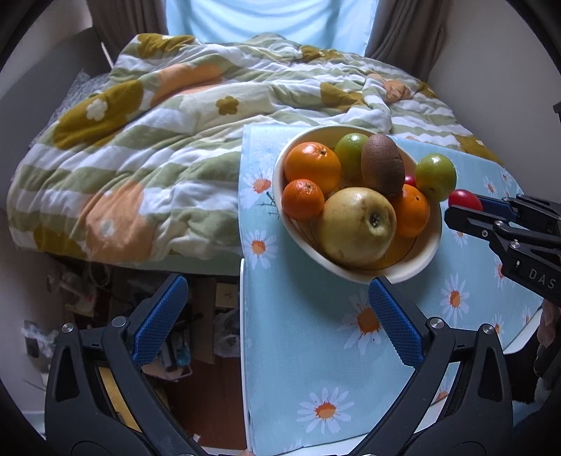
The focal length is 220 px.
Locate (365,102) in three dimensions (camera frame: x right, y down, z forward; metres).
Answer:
(0.286, -0.370, 0.605)

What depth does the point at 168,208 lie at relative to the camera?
0.422 metres

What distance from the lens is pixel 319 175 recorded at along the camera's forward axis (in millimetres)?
194

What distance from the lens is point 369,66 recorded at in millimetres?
878

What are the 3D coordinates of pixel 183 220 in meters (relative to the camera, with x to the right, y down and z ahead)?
(-0.192, 0.012, 0.406)

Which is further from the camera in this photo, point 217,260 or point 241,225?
point 217,260

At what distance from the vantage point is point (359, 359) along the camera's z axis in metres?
0.159

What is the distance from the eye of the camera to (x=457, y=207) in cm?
11.8

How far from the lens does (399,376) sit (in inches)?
5.79

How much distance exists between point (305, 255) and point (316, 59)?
1.014 meters

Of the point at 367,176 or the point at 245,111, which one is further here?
the point at 245,111

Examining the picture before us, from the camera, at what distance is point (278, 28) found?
3.190ft

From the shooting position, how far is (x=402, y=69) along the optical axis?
1.056m

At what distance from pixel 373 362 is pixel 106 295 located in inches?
35.59

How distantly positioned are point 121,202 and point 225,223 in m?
0.285

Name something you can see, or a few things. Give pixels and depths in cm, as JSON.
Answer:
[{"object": "cream bowl", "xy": [424, 259], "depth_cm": 17.5}, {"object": "yellow apple", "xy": [357, 227], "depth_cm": 15.4}, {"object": "cluttered floor", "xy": [196, 315], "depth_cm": 61.0}, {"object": "kiwi", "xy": [382, 164], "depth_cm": 17.4}, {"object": "red apple", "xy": [465, 199], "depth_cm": 11.8}, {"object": "small mandarin", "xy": [303, 199], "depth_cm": 17.3}]

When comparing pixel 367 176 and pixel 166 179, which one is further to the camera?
pixel 166 179

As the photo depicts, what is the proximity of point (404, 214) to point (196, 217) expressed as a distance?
35.7 cm
